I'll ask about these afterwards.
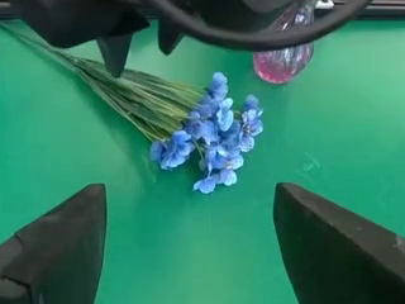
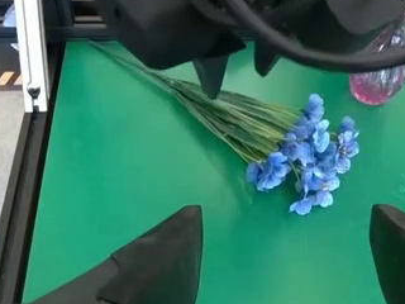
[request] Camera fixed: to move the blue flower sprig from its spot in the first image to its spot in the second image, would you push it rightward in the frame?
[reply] Yes
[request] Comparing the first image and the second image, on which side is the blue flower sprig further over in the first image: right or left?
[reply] Left
